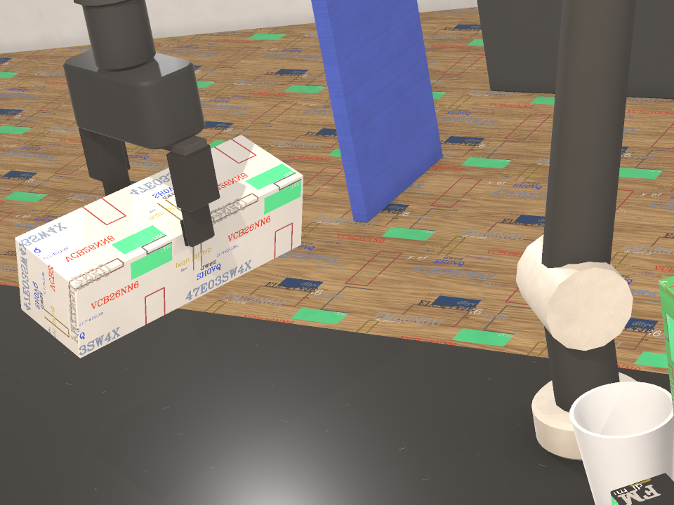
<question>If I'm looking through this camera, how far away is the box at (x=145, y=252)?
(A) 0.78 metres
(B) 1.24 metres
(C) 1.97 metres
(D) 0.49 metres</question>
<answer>B</answer>
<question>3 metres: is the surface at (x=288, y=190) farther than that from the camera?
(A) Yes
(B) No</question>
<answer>B</answer>
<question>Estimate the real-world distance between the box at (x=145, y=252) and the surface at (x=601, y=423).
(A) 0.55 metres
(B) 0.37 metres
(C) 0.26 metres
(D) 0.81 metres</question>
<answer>B</answer>
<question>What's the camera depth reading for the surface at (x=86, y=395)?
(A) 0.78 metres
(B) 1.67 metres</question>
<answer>B</answer>
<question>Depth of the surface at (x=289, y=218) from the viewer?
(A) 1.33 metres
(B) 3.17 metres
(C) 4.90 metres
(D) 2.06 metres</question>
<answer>A</answer>
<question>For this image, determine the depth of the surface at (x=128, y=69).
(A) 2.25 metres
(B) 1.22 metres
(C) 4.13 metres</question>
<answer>B</answer>
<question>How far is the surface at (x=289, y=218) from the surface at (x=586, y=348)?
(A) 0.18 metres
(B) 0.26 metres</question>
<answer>B</answer>
